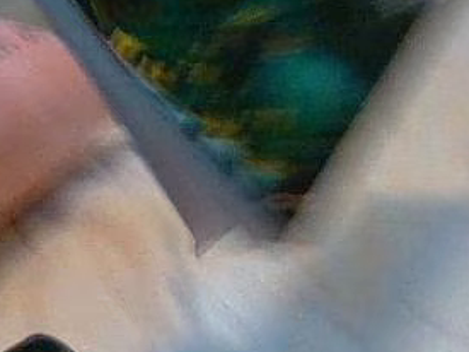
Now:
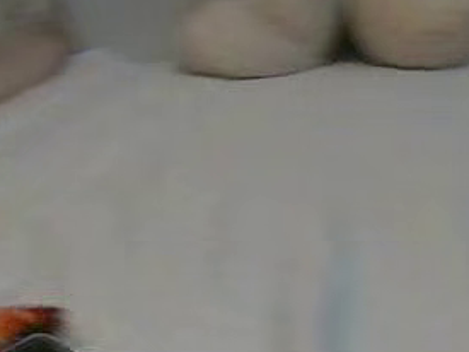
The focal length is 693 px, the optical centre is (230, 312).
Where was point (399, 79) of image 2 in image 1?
out of view
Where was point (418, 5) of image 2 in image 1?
out of view
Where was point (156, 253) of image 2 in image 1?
hidden
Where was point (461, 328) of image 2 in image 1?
out of view
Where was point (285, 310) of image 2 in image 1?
out of view
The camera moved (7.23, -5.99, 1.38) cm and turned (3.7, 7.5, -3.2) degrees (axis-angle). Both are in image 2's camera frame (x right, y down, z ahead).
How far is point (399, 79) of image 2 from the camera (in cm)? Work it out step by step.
Match in image 1: out of view, so can't triangulate
Estimated depth ≈ 92.3 cm
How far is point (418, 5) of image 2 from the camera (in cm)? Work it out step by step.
Match in image 1: out of view, so can't triangulate
Estimated depth ≈ 96.3 cm
